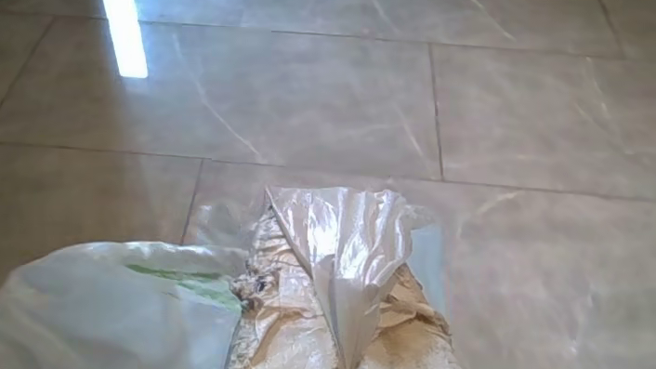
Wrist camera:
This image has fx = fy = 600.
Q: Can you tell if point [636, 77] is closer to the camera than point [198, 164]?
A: no
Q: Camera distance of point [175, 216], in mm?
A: Maybe 957 mm.
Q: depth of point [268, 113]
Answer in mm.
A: Maybe 1154 mm.
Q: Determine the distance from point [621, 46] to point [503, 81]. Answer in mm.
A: Roughly 326 mm.
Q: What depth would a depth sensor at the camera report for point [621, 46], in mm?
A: Estimated at 1412 mm.
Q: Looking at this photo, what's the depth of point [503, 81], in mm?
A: That's 1284 mm.
